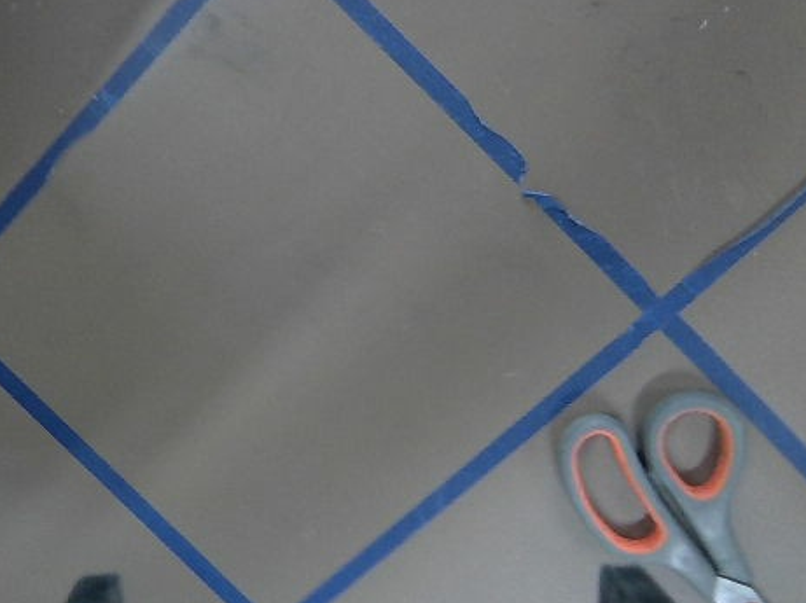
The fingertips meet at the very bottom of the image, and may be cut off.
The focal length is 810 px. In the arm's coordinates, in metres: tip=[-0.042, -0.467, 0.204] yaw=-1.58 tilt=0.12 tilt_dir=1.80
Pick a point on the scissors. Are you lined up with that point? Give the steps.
Scissors: pixel (682, 533)
Where the gripper would land: (380, 364)
Gap right in the image ≈ 0.132 m
Gap up in the image ≈ -0.075 m
Image right, in the arm's axes = (cos(yaw), sin(yaw)) = (cos(-1.58), sin(-1.58)) = (-0.009, -1.000)
Image up, in the arm's axes = (-sin(yaw), cos(yaw)) = (1.000, -0.009)
Move = gap right · image right + gap up · image up = 0.132 · (-0.009, -1.000) + (-0.075) · (1.000, -0.009) = (-0.076, -0.131) m
Goal = tip + move = (-0.042, -0.467) + (-0.076, -0.131) = (-0.118, -0.598) m
Length of the move = √((-0.076)² + (-0.131)²) = 0.151 m
Lined up (within 0.02 m)? 0.151 ≥ 0.02, so no
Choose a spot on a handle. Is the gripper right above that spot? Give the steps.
Handle: pixel (701, 500)
Where the gripper would land: (380, 364)
Gap right in the image ≈ 0.139 m
Gap up in the image ≈ -0.059 m
Image right, in the arm's axes = (cos(yaw), sin(yaw)) = (cos(-1.58), sin(-1.58)) = (-0.009, -1.000)
Image up, in the arm's axes = (-sin(yaw), cos(yaw)) = (1.000, -0.009)
Move = gap right · image right + gap up · image up = 0.139 · (-0.009, -1.000) + (-0.059) · (1.000, -0.009) = (-0.060, -0.138) m
Goal = tip + move = (-0.042, -0.467) + (-0.060, -0.138) = (-0.102, -0.605) m
Length of the move = √((-0.060)² + (-0.138)²) = 0.150 m
Lined up (within 0.02 m)? 0.150 ≥ 0.02, so no
